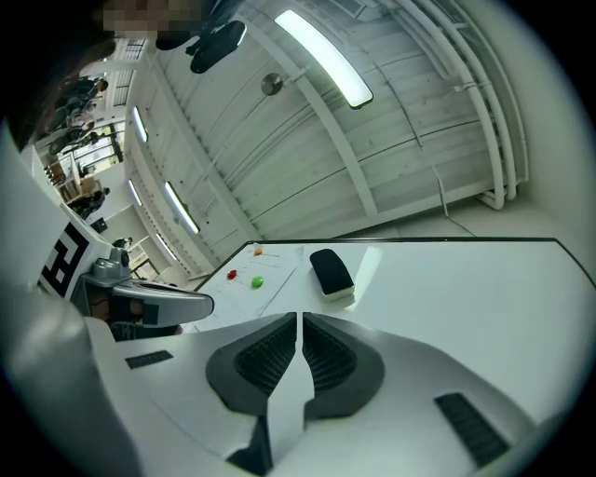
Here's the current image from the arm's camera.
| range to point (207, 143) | 5 feet |
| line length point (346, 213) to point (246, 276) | 5 feet |
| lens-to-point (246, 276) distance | 1 foot |
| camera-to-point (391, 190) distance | 4 feet |
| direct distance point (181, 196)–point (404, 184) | 13 feet |
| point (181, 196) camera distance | 8 feet |
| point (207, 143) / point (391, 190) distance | 8 feet |
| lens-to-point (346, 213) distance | 5 feet |
